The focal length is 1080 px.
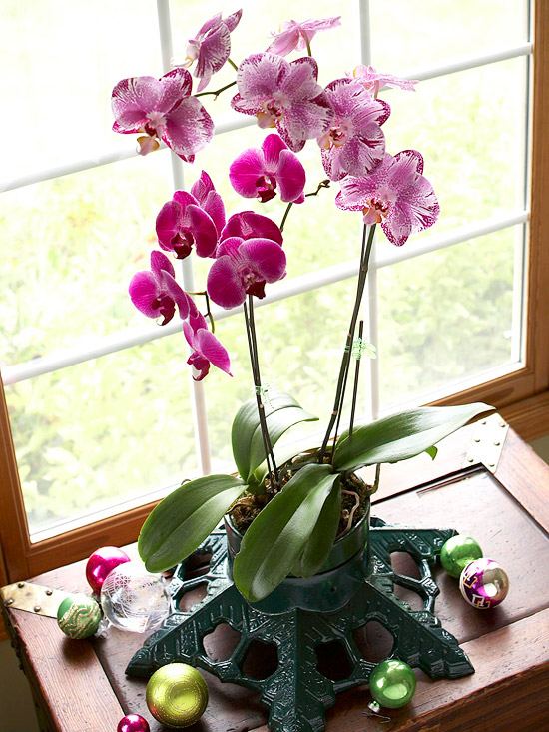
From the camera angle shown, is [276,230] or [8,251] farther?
[8,251]

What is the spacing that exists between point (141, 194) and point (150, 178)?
44mm

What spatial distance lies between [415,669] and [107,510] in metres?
0.61

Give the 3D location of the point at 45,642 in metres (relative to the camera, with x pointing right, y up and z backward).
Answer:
(-0.26, -0.31, -1.21)

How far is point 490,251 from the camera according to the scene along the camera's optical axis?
1.76 m

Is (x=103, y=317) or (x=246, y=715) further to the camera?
(x=103, y=317)

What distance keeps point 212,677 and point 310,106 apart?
2.05 ft

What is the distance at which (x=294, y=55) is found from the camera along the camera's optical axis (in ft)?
4.70

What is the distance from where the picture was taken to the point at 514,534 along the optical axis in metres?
1.30

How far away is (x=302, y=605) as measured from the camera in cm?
112

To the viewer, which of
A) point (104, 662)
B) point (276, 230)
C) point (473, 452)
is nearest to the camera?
point (276, 230)

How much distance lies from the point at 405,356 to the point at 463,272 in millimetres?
169

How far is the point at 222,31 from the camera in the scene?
830 mm

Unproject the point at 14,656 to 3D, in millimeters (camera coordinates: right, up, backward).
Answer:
(-382, -427, -1582)

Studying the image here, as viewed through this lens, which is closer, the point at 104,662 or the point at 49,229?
the point at 104,662

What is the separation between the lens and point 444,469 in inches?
55.5

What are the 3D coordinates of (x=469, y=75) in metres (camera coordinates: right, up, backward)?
(0.29, 0.43, -1.60)

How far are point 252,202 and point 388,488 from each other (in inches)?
18.7

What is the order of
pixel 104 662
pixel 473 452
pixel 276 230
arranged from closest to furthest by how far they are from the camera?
pixel 276 230 < pixel 104 662 < pixel 473 452

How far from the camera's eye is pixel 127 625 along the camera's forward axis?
1.21m

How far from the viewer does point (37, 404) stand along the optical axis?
1619 mm

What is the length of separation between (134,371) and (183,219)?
2.84 feet

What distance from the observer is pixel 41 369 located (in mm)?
1401
